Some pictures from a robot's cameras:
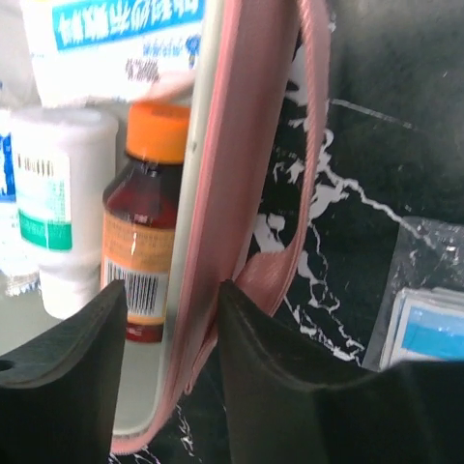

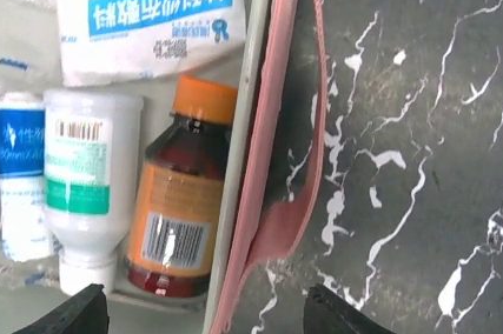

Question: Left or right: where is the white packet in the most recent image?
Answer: Left.

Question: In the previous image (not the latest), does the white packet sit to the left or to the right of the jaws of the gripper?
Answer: Left.

